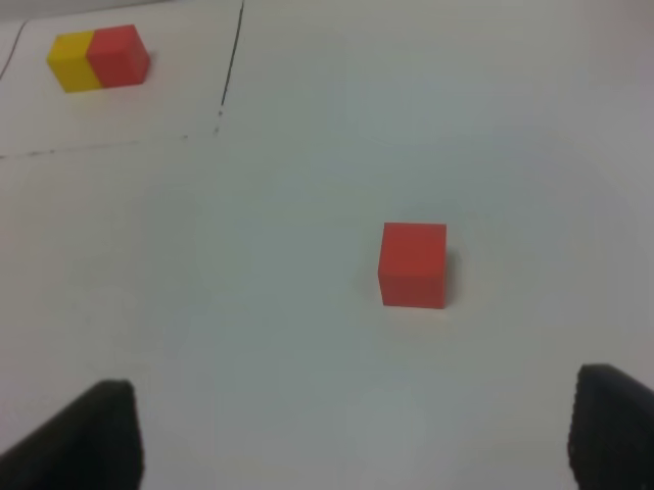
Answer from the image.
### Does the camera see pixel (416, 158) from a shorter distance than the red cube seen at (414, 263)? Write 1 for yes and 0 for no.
0

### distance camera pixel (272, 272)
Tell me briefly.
That's 43.3 cm.

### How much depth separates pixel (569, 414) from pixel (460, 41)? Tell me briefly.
About 22.0 cm further away.

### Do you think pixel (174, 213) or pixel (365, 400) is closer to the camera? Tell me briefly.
Pixel (365, 400) is nearer.

